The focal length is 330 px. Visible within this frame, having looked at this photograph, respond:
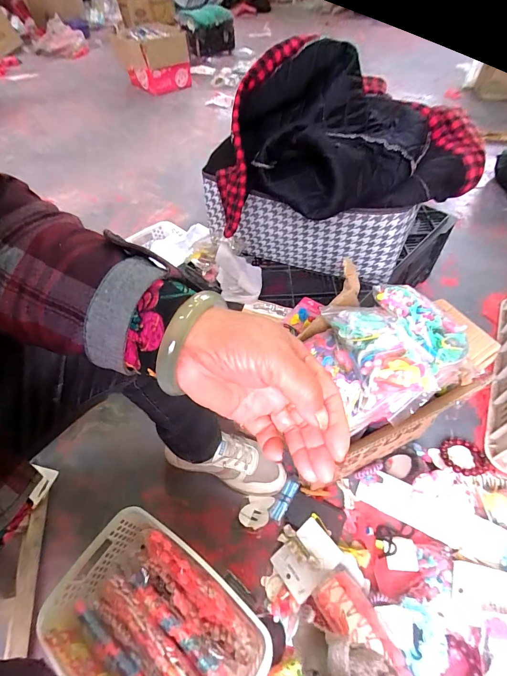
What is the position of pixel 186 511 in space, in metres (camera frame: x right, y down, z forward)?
(-0.127, 0.328, 0.625)

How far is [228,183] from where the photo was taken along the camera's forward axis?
22.16 inches

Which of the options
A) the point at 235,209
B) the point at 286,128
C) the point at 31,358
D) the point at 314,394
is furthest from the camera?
the point at 235,209

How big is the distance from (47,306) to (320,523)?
0.556m

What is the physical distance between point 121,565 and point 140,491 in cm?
15.1

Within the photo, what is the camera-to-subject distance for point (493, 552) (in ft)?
1.732

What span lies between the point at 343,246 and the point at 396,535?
51.9 cm

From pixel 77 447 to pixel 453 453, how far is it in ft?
2.526

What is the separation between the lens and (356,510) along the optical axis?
595 millimetres

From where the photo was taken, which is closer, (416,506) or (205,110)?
(416,506)

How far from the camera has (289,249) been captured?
0.676m

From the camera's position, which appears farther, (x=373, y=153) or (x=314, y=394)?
(x=373, y=153)

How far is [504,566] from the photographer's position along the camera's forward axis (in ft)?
1.689

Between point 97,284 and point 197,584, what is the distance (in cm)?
46.9

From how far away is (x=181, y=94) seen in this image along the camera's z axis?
83.99 inches

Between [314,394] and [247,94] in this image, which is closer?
[314,394]

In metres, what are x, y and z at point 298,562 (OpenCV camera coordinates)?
(0.073, 0.366, 0.540)

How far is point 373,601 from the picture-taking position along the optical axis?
1.647 ft

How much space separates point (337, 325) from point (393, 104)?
420mm

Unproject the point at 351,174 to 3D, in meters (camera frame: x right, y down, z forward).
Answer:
(0.138, -0.230, 0.465)

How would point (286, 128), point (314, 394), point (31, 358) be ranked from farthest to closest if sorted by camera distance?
point (286, 128) > point (31, 358) > point (314, 394)

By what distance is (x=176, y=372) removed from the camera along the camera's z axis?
216 millimetres

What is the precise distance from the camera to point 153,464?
0.669m
